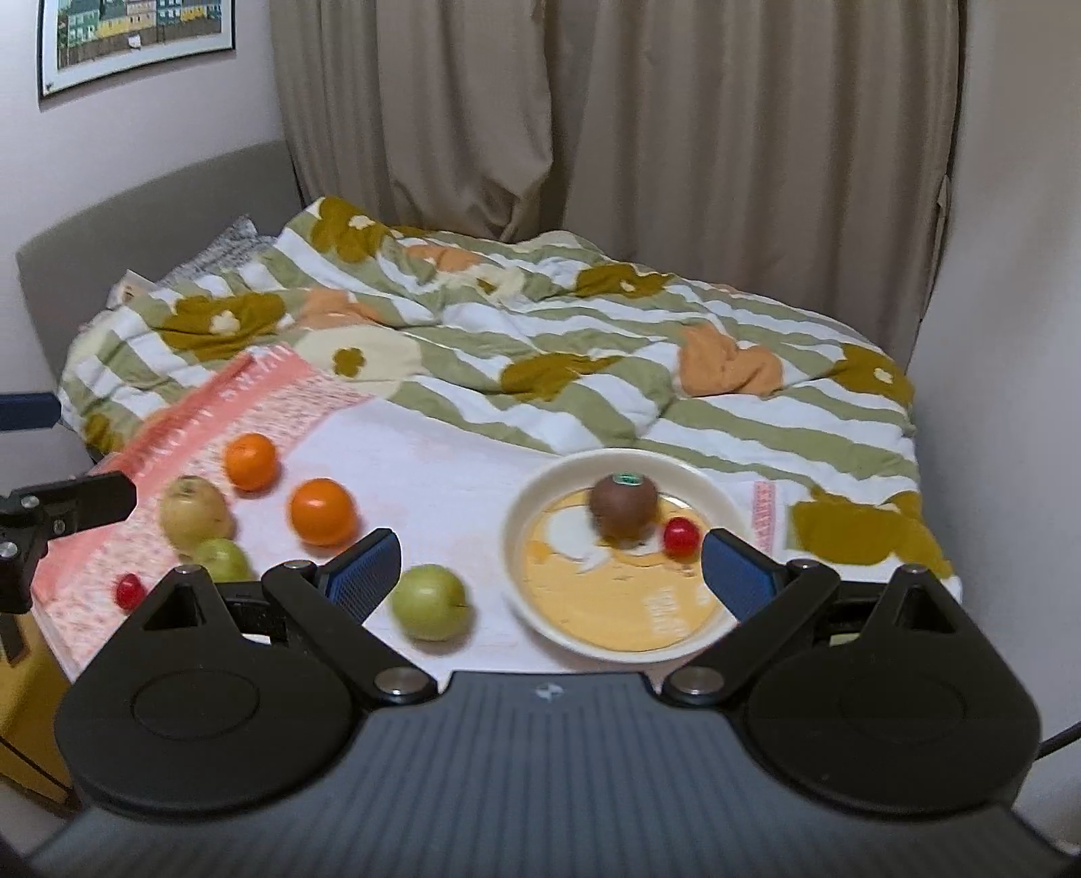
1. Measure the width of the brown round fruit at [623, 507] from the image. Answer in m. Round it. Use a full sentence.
To grasp the brown round fruit at [623, 507], the gripper must open about 0.06 m.
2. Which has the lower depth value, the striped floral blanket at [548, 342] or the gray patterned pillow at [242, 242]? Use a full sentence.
Of the striped floral blanket at [548, 342] and the gray patterned pillow at [242, 242], nearest the camera position is the striped floral blanket.
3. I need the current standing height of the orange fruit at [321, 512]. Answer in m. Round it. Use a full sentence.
The orange fruit at [321, 512] rises 0.04 m from the table.
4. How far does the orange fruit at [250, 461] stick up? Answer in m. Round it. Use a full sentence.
The orange fruit at [250, 461] stands 0.04 m high.
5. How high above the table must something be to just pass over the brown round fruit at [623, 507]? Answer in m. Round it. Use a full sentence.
The top of the brown round fruit at [623, 507] is 0.05 m above the table.
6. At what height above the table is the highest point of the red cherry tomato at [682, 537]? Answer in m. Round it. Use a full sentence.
The top of the red cherry tomato at [682, 537] is 0.03 m above the table.
